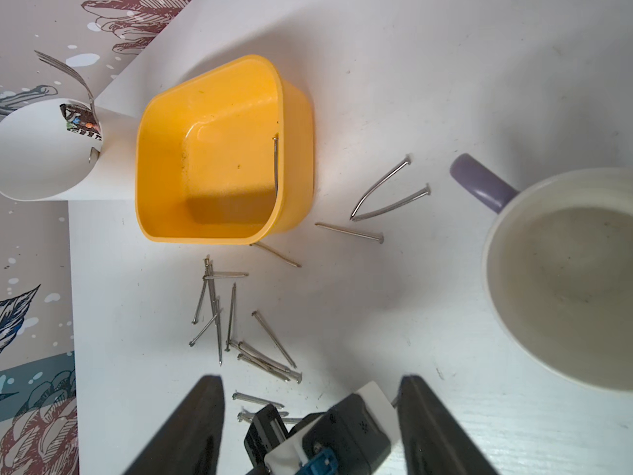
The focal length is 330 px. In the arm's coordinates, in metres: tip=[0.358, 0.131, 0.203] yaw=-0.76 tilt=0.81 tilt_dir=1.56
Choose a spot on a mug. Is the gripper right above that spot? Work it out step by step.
Mug: at (491, 246)
Spot straight below the gripper: (457, 298)
Offset right in the image ≈ 0.037 m
Offset up in the image ≈ 0.039 m
Image right, in the arm's axes = (cos(yaw), sin(yaw)) = (cos(-0.76), sin(-0.76)) = (0.725, -0.689)
Image up, in the arm's axes = (-sin(yaw), cos(yaw)) = (0.689, 0.725)
Move = offset right · image right + offset up · image up = 0.037 · (0.725, -0.689) + 0.039 · (0.689, 0.725) = (0.054, 0.003) m
New position = tip + move = (0.358, 0.131) + (0.054, 0.003) = (0.412, 0.134) m
Distance to move = √(0.054² + 0.003²) = 0.054 m
Lined up (within 0.02 m)? 0.054 ≥ 0.02, so no
